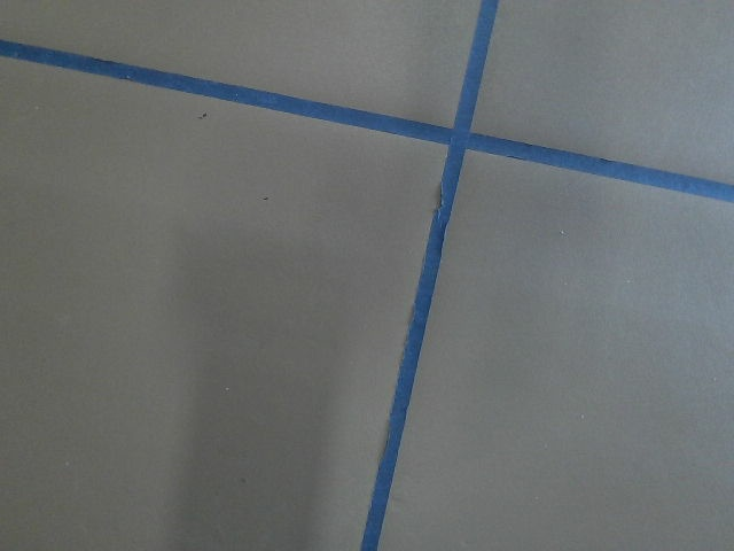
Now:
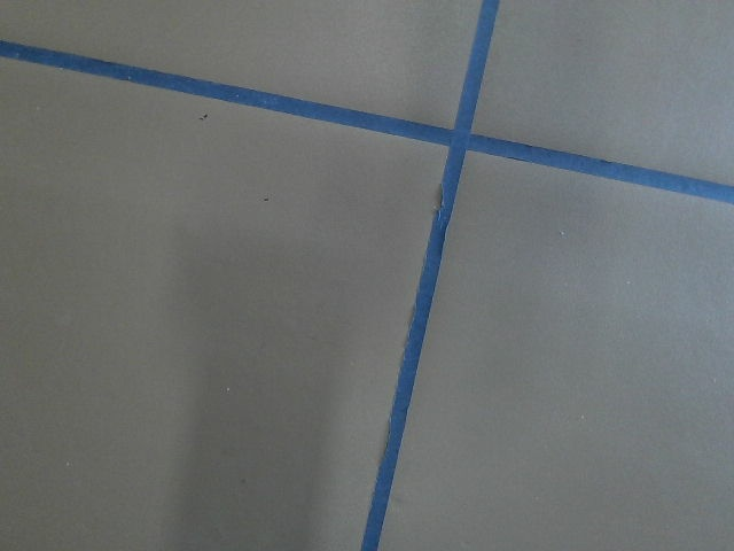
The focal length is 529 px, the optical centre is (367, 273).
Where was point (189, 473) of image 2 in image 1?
[189, 473]
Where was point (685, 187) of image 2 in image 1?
[685, 186]
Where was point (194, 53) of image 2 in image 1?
[193, 52]
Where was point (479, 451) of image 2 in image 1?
[479, 451]
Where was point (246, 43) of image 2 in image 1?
[245, 41]
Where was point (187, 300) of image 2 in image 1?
[186, 299]
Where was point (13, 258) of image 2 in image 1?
[12, 258]
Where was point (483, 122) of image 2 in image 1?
[483, 121]
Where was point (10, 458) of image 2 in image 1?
[10, 458]
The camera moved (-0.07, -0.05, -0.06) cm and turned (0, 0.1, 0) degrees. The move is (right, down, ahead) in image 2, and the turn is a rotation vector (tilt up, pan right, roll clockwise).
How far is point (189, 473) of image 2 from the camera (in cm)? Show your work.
Match in image 1: (189, 473)
Lens distortion: small
Corrected for the turn = (189, 473) rotated by (0, -0.1, 0) degrees = (188, 473)
Disparity in x = 188 - 189 = -1 px, too small to triangulate
Estimated depth ≈ 33.6 cm
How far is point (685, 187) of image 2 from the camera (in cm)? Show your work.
Match in image 1: (685, 186)
Lens distortion: small
Corrected for the turn = (685, 186) rotated by (0, -0.1, 0) degrees = (684, 186)
Disparity in x = 684 - 685 = -1 px, too small to triangulate
Estimated depth ≈ 31.6 cm
